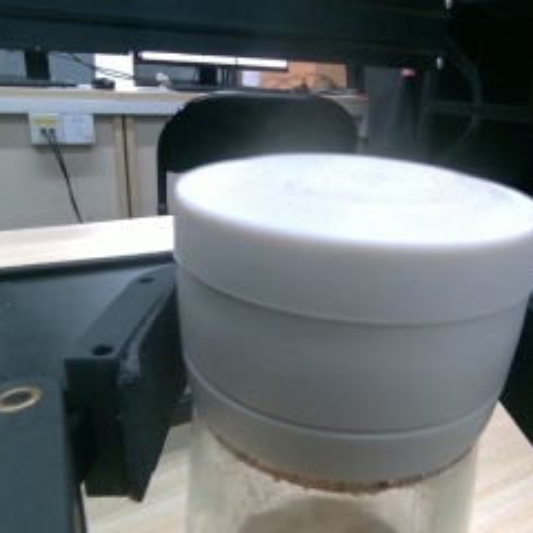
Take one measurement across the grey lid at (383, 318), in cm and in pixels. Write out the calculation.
Actual span ≈ 5.1 cm
Edge pixels: (180, 318), (523, 318)
Apparent span = 523 − 180 = 343 px
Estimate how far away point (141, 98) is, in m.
1.46
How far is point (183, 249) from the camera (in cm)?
7.0
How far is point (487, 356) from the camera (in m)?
0.07
